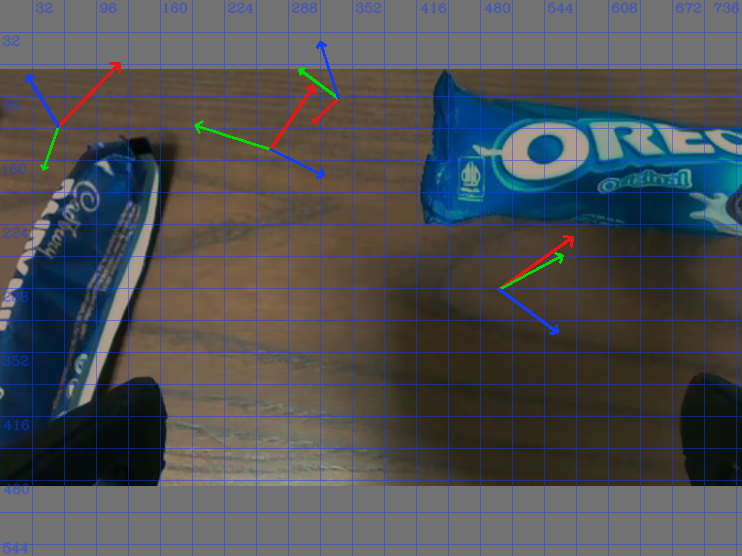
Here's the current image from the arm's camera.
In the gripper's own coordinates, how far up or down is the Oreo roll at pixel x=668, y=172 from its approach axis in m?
0.011 meters up.
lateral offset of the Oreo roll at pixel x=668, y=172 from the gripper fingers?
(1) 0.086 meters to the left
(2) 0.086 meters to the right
2
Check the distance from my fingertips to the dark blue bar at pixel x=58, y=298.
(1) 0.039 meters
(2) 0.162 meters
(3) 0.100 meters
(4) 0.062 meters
2
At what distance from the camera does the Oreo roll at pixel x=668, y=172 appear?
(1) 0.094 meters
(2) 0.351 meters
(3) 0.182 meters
3
